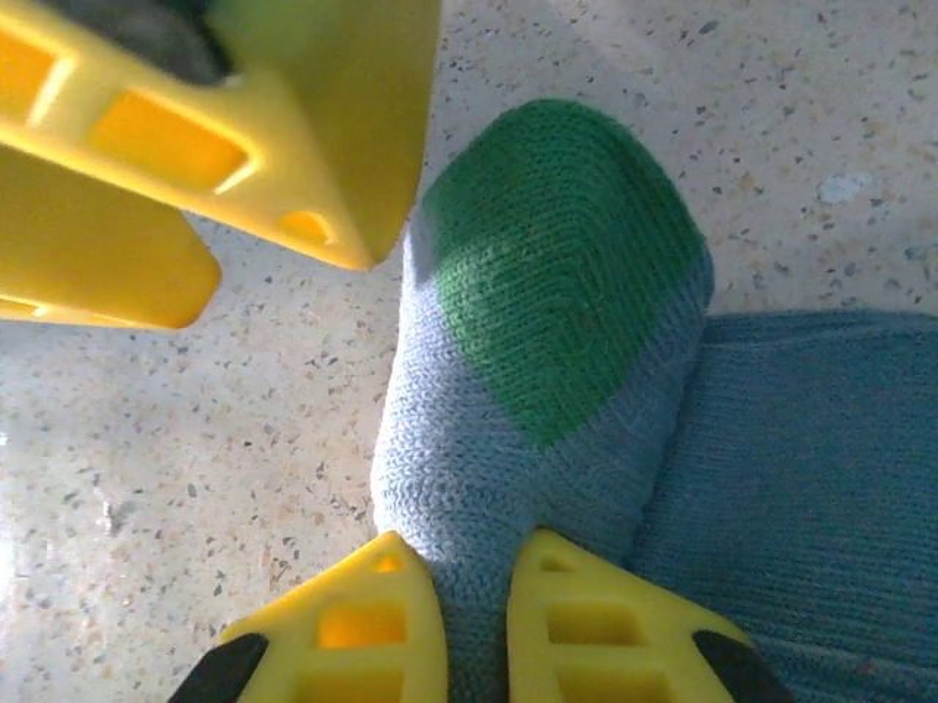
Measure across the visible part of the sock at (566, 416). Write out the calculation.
Real size ≈ 4.8 cm
Edge pixels: (393, 370), (663, 443)
Size in pixels = √((663 - 393)² + (443 - 370)²) = 280 px
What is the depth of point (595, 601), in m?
0.071
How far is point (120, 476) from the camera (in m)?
0.166
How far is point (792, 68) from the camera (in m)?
0.140
